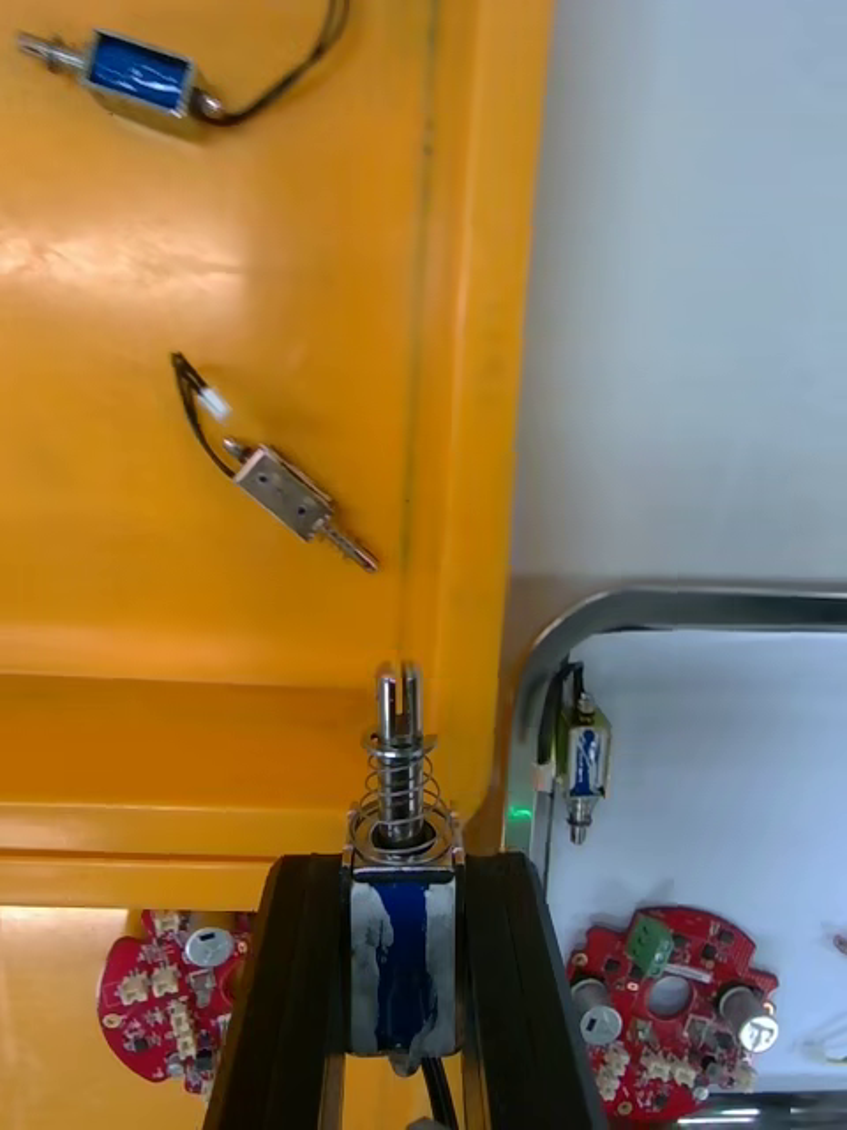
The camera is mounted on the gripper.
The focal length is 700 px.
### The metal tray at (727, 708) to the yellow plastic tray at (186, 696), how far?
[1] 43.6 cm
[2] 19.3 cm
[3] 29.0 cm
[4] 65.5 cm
2

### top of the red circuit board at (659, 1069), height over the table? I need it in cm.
1.9 cm

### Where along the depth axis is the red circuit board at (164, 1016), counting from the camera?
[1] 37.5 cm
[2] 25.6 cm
2

